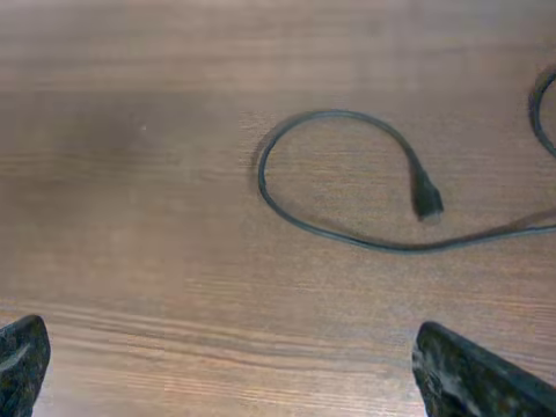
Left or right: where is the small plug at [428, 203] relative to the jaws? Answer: Right, I think.
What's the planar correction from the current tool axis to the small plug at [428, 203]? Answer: It's 0.176 meters to the right and 0.070 meters down in the gripper's frame.
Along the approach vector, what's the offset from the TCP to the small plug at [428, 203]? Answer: Roughly 0.246 meters ahead of the tips.
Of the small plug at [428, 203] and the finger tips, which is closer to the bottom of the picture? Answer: The finger tips are nearer the bottom of the picture than the small plug at [428, 203].
